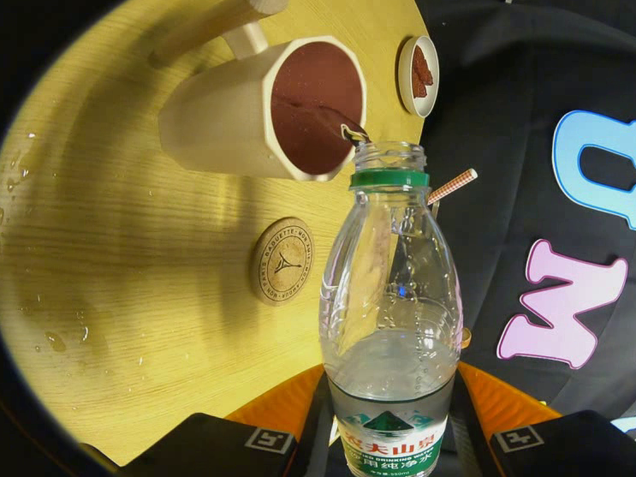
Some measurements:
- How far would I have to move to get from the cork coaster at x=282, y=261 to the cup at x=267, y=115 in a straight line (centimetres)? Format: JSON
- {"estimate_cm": 19.2}
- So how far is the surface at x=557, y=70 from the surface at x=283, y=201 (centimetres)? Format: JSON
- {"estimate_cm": 84.8}
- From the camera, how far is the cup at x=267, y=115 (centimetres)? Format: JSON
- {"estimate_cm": 9.6}
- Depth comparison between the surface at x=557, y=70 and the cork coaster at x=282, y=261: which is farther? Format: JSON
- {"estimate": "surface at x=557, y=70"}
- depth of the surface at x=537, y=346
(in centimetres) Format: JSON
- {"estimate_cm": 49.6}
